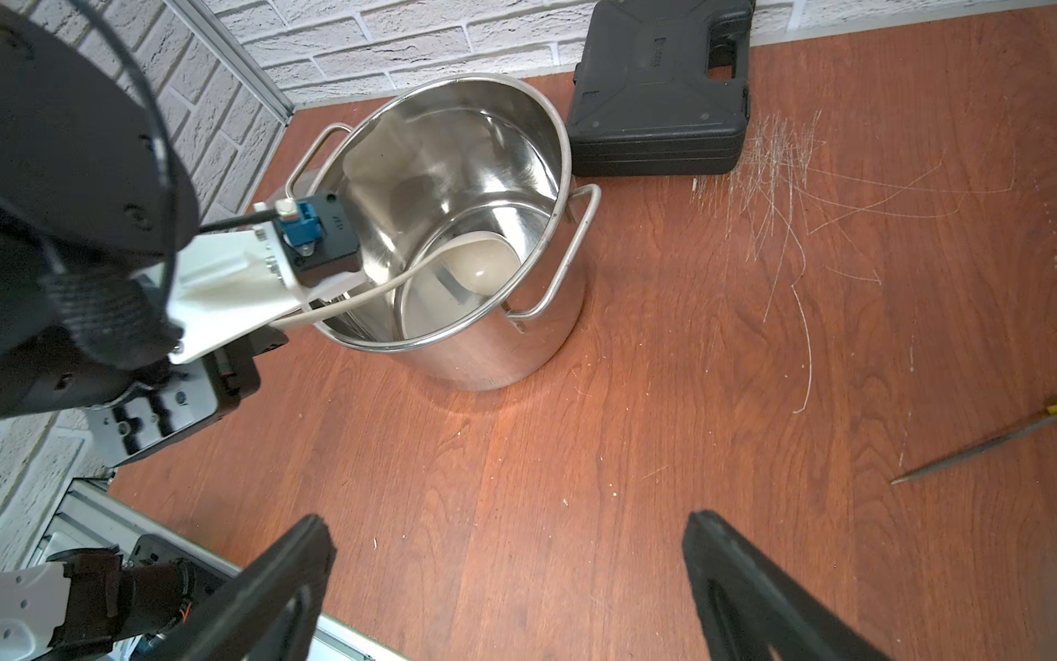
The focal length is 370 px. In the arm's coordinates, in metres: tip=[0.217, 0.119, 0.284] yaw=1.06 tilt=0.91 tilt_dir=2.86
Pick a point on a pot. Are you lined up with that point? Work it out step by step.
Pot: at (491, 353)
Where the gripper would land if lowered straight down: (599, 512)
Error right in the image ≈ -0.073 m
Error up in the image ≈ 0.115 m
Image right, in the arm's axes = (cos(yaw), sin(yaw)) = (cos(1.06), sin(1.06)) = (0.489, 0.872)
Image up, in the arm's axes = (-sin(yaw), cos(yaw)) = (-0.872, 0.489)
Move = error right * image right + error up * image up = -0.073 * (0.489, 0.872) + 0.115 * (-0.872, 0.489) = (-0.136, -0.007) m
New position = tip + move = (0.217, 0.119) + (-0.136, -0.007) = (0.081, 0.112) m
Length of the move = sqrt((-0.136)^2 + (-0.007)^2) = 0.136 m
Lined up (within 0.02 m)? 0.136 >= 0.02, so no
